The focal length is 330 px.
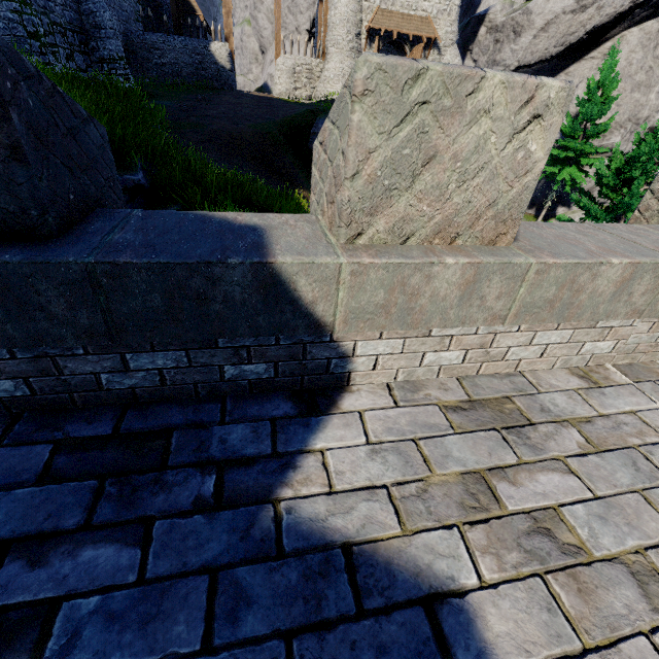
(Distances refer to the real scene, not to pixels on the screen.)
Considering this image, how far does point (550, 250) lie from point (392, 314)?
4.32 feet

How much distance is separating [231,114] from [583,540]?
2292 centimetres

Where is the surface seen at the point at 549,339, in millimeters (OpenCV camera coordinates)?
(1840, 82, 2758)

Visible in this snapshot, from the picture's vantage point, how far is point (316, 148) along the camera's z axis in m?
2.76

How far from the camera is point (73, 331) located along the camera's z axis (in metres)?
1.88

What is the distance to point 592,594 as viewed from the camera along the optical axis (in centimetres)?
159

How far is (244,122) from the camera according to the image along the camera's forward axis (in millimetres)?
17906

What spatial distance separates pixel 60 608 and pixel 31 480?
0.74 m

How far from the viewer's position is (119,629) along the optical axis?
133cm

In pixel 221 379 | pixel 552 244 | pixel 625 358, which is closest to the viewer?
pixel 221 379

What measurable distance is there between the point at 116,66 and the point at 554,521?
2852cm

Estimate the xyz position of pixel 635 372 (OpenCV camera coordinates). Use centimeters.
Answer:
(287, 40, 309)

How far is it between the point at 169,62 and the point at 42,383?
3407 centimetres

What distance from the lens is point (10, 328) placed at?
1799mm

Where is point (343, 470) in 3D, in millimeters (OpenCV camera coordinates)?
(84, 847, 1985)

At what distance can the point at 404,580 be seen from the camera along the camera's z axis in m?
1.56

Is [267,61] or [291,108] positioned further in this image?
[267,61]

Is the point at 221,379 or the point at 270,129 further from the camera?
the point at 270,129

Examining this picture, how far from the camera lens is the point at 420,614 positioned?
146 cm

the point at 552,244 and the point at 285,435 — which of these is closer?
the point at 285,435

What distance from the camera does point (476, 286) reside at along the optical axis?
7.45ft

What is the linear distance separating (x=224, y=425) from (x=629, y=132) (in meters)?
43.4

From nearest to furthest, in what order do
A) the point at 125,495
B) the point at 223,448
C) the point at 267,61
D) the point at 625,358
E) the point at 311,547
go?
the point at 311,547 → the point at 125,495 → the point at 223,448 → the point at 625,358 → the point at 267,61
